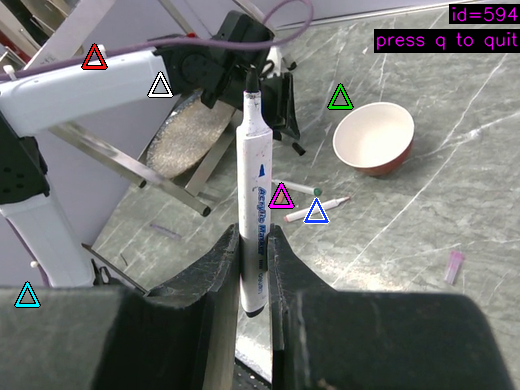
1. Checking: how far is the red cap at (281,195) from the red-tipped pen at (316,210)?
8.0 centimetres
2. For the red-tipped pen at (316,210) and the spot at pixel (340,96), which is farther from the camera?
The spot at pixel (340,96)
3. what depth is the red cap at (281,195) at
57.0 centimetres
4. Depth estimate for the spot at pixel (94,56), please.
37.1 centimetres
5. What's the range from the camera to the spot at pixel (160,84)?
39.4 centimetres
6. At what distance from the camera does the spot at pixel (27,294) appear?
3.4 centimetres
